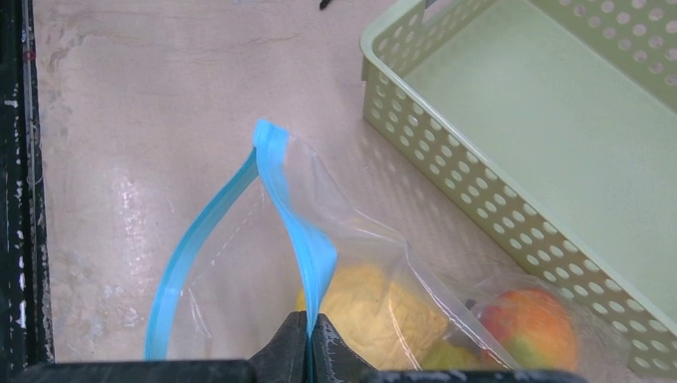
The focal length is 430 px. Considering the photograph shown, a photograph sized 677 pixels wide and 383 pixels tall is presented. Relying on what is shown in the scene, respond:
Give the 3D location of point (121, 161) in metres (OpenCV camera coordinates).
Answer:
(-0.166, -0.023, 0.323)

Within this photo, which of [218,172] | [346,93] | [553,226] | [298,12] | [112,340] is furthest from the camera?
[298,12]

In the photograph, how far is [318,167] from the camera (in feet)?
1.078

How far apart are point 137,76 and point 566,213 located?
353 mm

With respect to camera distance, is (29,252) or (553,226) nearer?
(553,226)

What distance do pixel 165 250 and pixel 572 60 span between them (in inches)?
14.26

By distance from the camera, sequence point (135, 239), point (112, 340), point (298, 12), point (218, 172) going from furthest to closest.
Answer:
point (298, 12) > point (218, 172) > point (135, 239) > point (112, 340)

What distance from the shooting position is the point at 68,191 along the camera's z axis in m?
0.312

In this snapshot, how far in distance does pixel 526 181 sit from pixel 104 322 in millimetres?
322

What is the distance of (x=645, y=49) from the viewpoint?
13.79 inches

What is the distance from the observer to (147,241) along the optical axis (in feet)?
0.994

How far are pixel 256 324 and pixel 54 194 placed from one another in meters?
0.180

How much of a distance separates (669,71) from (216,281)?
14.82 inches

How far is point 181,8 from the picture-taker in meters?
0.375

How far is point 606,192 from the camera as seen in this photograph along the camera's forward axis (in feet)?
1.106

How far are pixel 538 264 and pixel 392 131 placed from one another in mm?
135

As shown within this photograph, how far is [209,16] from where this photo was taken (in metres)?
0.374

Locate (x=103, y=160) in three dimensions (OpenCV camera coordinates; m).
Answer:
(-0.180, -0.024, 0.322)

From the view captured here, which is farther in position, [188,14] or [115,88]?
[188,14]

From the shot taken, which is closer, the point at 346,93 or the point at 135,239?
the point at 135,239

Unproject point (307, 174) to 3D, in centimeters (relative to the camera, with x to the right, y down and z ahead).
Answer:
(-2.4, -1.3, 32.4)

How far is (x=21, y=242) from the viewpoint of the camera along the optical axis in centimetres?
29.3

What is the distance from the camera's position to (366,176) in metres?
0.332
